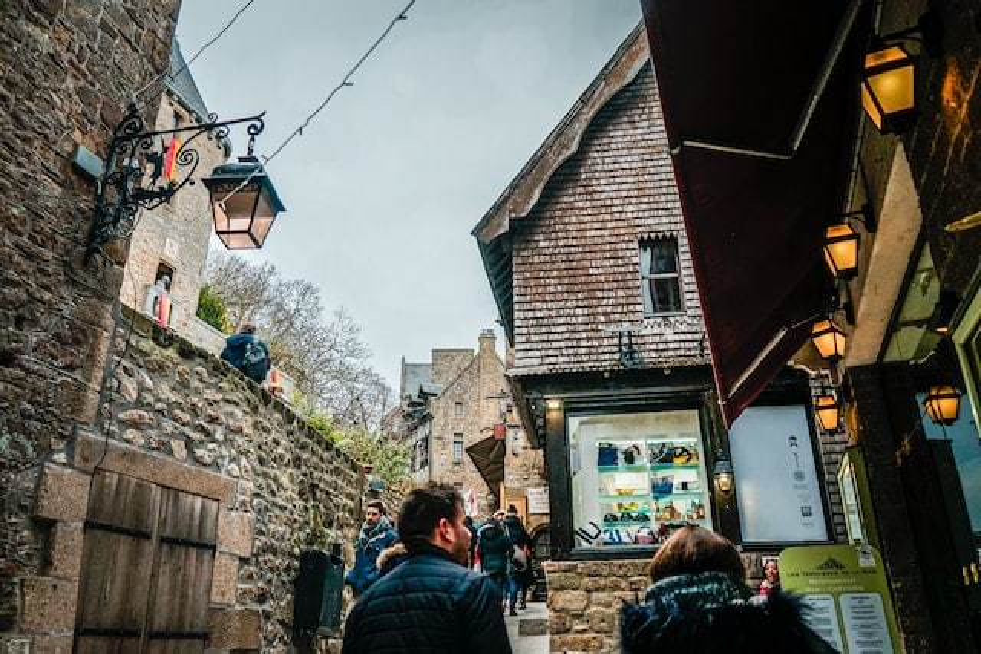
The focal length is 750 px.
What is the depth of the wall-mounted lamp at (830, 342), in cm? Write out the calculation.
Opposite edges: (829, 318), (829, 361)
True size ≈ 32.7 cm
Size in pixels = 361 - 318 = 43 px
Depth = focal length × true size / size in pixels = 750 × 32.7 / 43 = 570.3 cm
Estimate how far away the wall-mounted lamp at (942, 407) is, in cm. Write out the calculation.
Opposite edges: (943, 384), (943, 425)
True size ≈ 28.0 cm
Size in pixels = 425 - 384 = 41 px
Depth = focal length × true size / size in pixels = 750 × 28.0 / 41 = 512.2 cm
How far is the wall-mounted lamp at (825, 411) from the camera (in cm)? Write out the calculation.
Opposite edges: (825, 394), (829, 433)
True size ≈ 36.9 cm
Size in pixels = √((829 - 825)² + (433 - 394)²) = 39 px
Depth = focal length × true size / size in pixels = 750 × 36.9 / 39 = 709.6 cm
